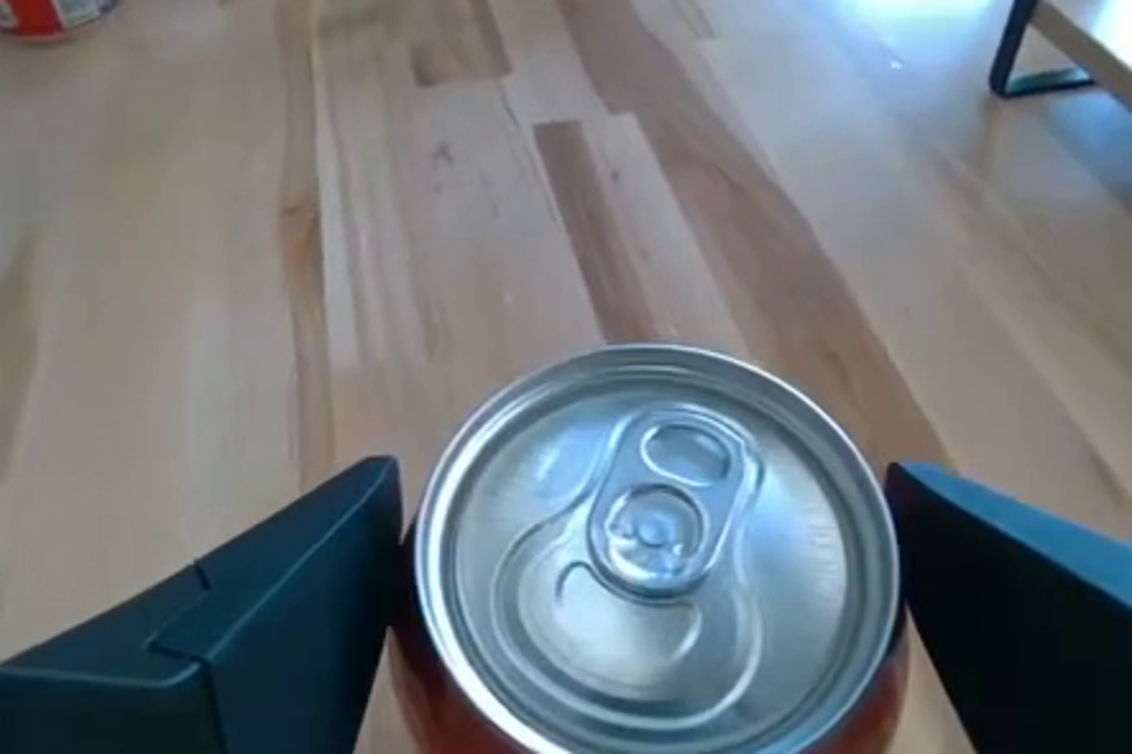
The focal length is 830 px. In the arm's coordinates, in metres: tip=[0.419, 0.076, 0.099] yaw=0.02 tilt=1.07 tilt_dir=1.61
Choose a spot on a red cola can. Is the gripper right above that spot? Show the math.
Red cola can: pixel (647, 655)
Where the gripper would land: (666, 494)
Gap right in the picture ≈ -0.003 m
Gap up in the picture ≈ -0.025 m
Picture right, in the arm's axes = (cos(yaw), sin(yaw)) = (cos(0.02), sin(0.02)) = (1.000, 0.020)
Picture up, in the arm's axes = (-sin(yaw), cos(yaw)) = (-0.020, 1.000)
Move = gap right × picture right + gap up × picture up = -0.003 × (1.000, 0.020) + (-0.025) × (-0.020, 1.000) = (-0.003, -0.025) m
Goal = tip + move = (0.419, 0.076) + (-0.003, -0.025) = (0.416, 0.051) m
Distance to move = √((-0.003)² + (-0.025)²) = 0.025 m
Lined up (within 0.02 m)? 0.025 ≥ 0.02, so no
